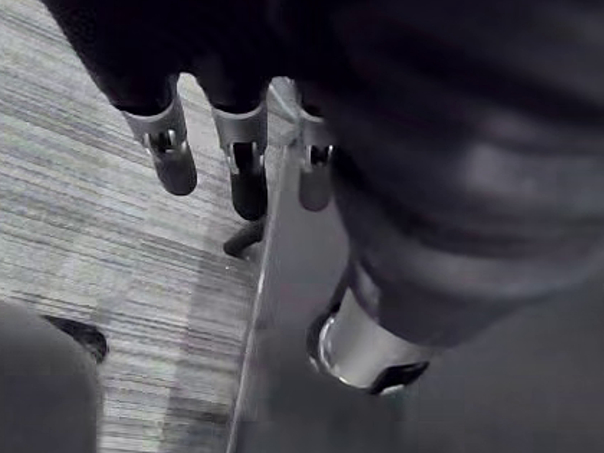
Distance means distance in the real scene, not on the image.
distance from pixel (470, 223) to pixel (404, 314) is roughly 3.5 cm
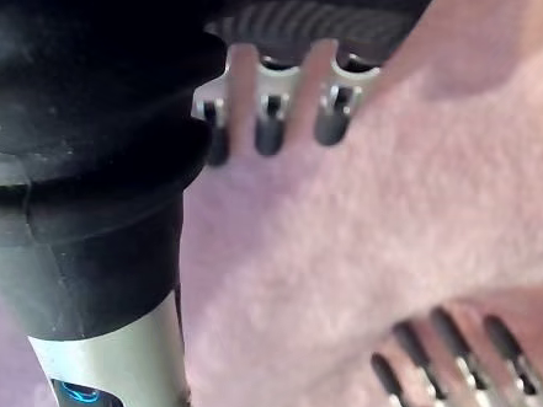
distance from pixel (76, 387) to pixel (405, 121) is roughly 20.8 cm
